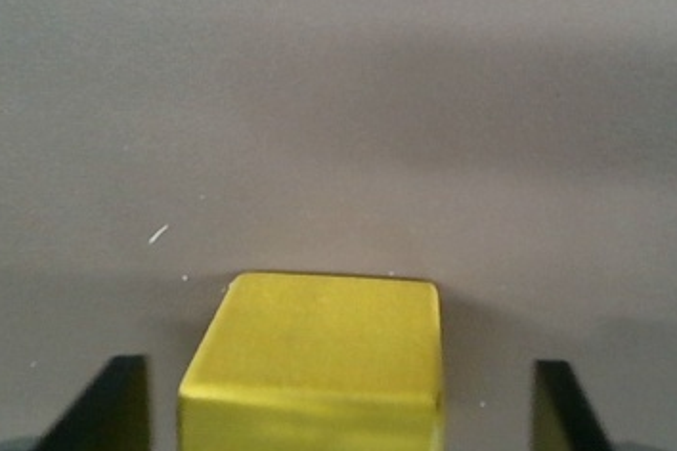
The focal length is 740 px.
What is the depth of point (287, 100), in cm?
16.9
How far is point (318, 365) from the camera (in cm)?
14.2
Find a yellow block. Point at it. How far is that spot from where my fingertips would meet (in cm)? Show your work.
Where the fingertips would meet: at (348, 387), depth: about 16.4 cm
Yellow block: at (312, 381), depth: about 13.7 cm
Forward = object depth - fingertip depth = 13.7 - 16.4 = -2.7 cm
Right of the fingertips: about -0.5 cm
Down from the fingertips: about -1.1 cm
Total distance = sqrt(forward^2 + right^2 + down^2) = sqrt((-2.7)^2 + (-0.5)^2 + (-1.1)^2) = 3.0 cm
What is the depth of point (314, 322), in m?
0.16
